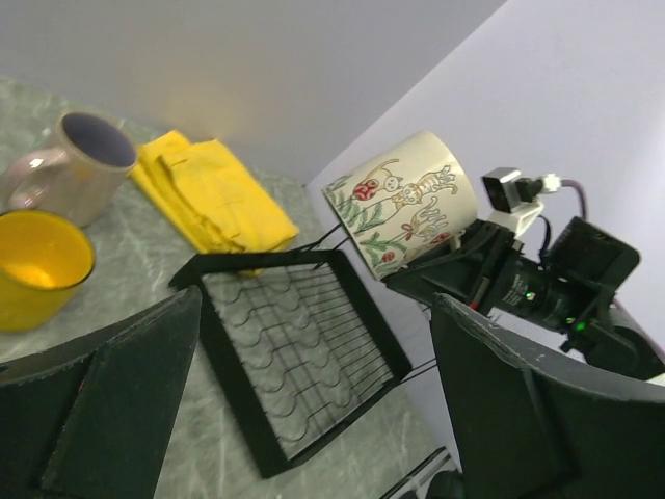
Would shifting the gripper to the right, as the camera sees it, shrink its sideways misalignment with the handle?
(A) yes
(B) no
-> (B) no
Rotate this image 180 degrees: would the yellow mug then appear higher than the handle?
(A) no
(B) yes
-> (B) yes
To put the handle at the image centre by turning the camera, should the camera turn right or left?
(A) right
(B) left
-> (B) left
